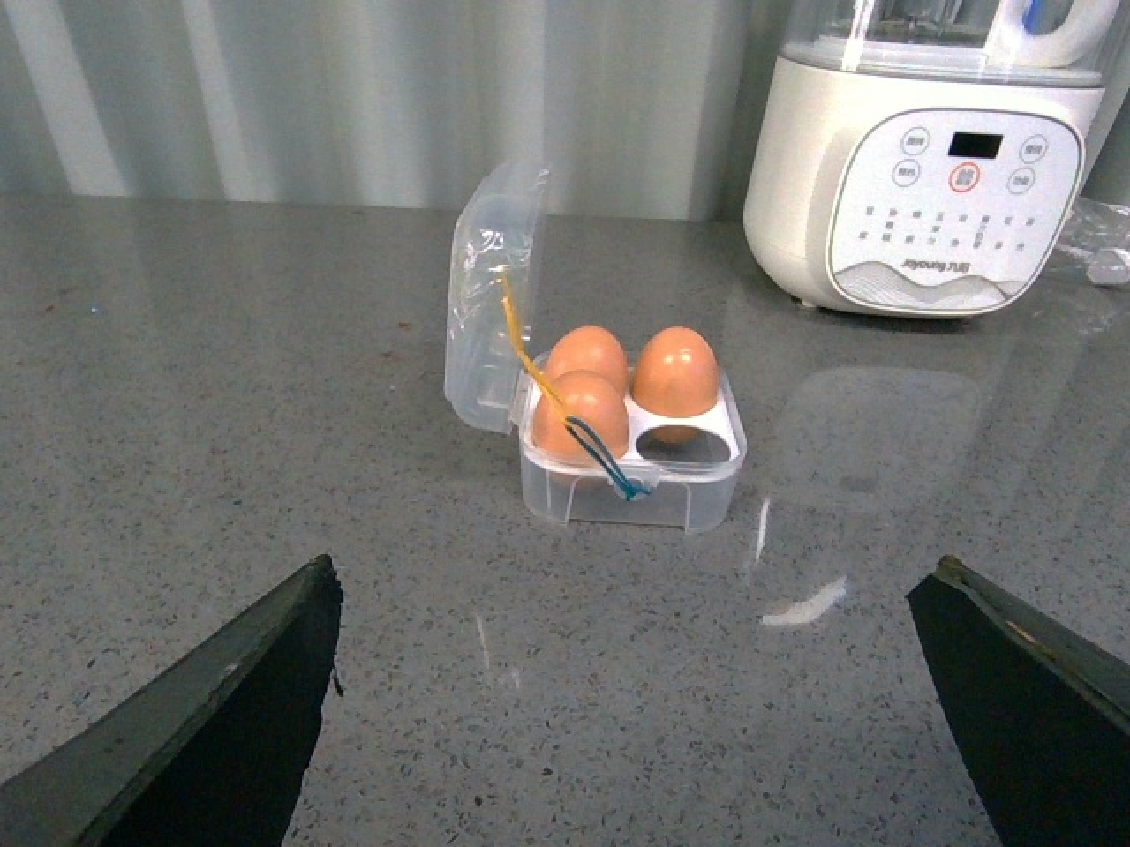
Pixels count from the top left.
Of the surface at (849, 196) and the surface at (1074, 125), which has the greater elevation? the surface at (1074, 125)
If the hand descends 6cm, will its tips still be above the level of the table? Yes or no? yes
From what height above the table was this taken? 20.3cm
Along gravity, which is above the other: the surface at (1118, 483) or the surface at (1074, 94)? the surface at (1074, 94)
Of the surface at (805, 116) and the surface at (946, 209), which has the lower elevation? the surface at (946, 209)
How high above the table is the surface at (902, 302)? 2.7cm
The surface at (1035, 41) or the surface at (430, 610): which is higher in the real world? the surface at (1035, 41)
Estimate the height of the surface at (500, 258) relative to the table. 12.0cm
